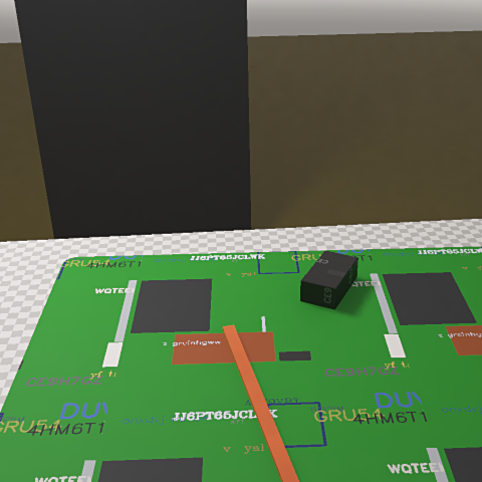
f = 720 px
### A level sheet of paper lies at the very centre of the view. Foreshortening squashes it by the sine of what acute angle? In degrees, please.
28°

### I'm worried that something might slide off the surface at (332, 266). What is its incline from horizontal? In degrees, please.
0°

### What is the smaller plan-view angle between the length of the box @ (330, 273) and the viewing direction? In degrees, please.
28°

